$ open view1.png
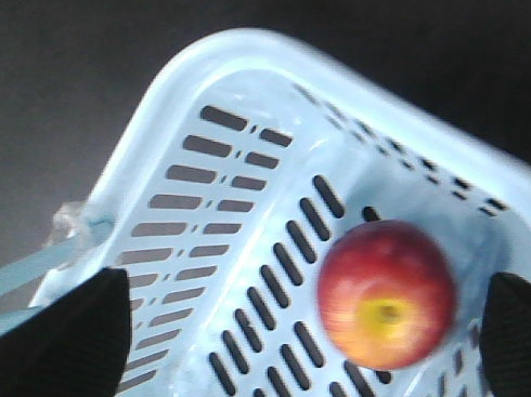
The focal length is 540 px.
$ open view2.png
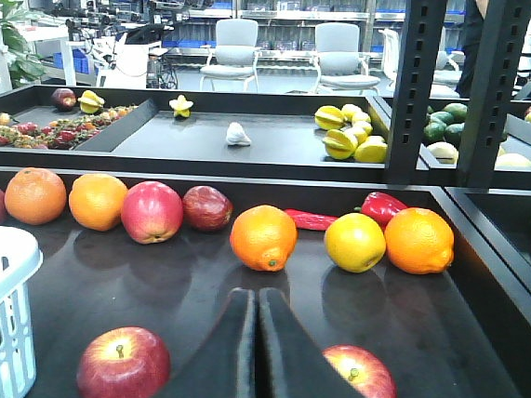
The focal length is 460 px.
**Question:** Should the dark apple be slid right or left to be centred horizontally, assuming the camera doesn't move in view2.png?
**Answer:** right

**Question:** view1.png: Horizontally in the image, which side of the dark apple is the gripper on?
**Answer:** left

